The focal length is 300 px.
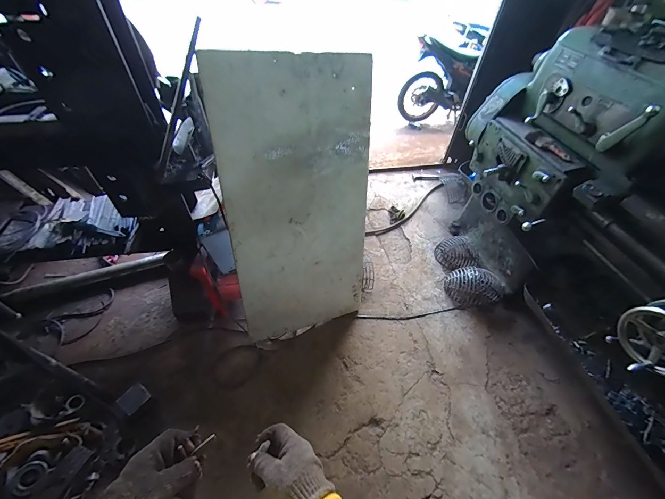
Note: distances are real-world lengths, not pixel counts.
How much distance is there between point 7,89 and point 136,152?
0.457 meters

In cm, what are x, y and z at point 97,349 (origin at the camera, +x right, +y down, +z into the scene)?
(-111.5, 47.5, 144.1)

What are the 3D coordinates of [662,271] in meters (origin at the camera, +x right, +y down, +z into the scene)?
(1.154, 0.075, 1.064)

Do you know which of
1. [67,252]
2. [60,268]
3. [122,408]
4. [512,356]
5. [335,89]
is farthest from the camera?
[60,268]

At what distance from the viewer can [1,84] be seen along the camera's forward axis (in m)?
1.090

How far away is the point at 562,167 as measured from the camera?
4.196ft

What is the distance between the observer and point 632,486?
3.736 ft

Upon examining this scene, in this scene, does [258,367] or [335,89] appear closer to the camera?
[335,89]

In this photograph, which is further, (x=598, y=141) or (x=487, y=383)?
(x=487, y=383)

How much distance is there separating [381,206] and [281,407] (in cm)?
147.5

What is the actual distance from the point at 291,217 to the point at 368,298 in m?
0.739

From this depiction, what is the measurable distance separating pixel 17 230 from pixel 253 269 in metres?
1.118

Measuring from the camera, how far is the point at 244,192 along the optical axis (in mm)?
1113

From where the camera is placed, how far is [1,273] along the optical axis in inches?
59.76

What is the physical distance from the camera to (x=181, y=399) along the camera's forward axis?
1.300 m

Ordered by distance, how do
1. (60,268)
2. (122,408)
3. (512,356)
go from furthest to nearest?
(60,268) > (512,356) > (122,408)

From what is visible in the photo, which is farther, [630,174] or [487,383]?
[487,383]

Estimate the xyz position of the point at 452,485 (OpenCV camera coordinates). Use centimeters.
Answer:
(46.8, 91.9, 118.3)

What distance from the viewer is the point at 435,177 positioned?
97.17 inches

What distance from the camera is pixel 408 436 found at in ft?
4.219

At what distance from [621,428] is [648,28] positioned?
1553 millimetres

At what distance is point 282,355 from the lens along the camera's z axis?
4.955 feet

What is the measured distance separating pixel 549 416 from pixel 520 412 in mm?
129
